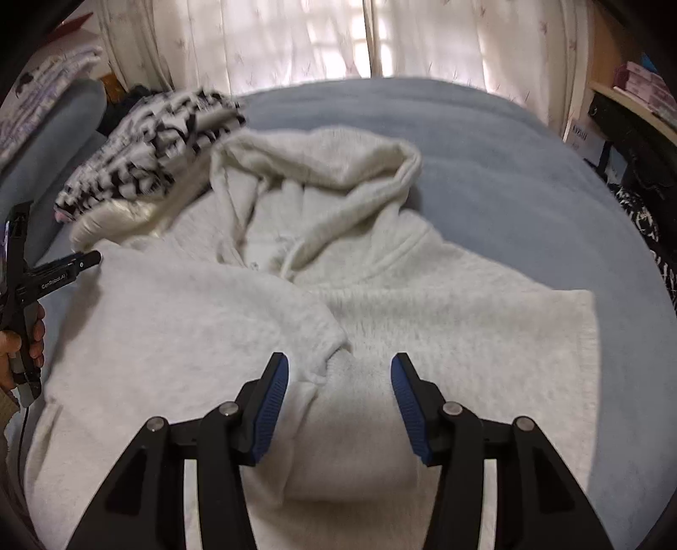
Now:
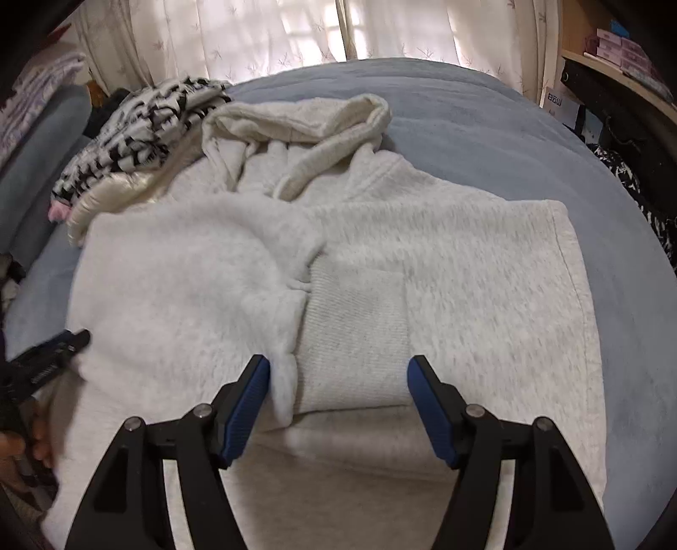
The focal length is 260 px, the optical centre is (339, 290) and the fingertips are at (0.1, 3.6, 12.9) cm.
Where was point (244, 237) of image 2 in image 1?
[259, 317]
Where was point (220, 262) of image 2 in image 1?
[233, 349]
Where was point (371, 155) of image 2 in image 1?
[397, 221]
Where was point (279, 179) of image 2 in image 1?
[292, 242]
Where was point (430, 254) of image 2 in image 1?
[448, 360]
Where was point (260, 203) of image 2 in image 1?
[283, 288]
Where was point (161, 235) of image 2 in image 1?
[169, 291]
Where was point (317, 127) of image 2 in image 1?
[338, 170]
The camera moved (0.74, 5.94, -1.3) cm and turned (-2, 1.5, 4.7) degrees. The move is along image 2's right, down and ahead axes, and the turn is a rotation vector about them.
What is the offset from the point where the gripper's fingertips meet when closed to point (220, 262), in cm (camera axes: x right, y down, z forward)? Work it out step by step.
Same point in image 1: (233, 349)
Lens distortion: too large to triangulate
Estimated depth ≈ 14.8 cm
Right of the camera ≈ -7.4 cm
Down from the camera ≈ -1.8 cm
From the fingertips = (right, down, depth) - fingertips = (-7.4, -1.8, 14.8) - (0.1, 3.6, 12.9) = (-7.5, -5.4, 1.9) cm
If I closed now, would that point be between the fingertips? no
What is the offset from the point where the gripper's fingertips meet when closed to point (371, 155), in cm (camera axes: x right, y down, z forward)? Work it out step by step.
Same point in image 1: (397, 221)
Lens distortion: too large to triangulate
Estimated depth ≈ 22.3 cm
Right of the camera ≈ 3.1 cm
Down from the camera ≈ -12.9 cm
From the fingertips = (right, down, depth) - fingertips = (3.1, -12.9, 22.3) - (0.1, 3.6, 12.9) = (3.0, -16.5, 9.4) cm
If I closed now, would that point be between the fingertips? no
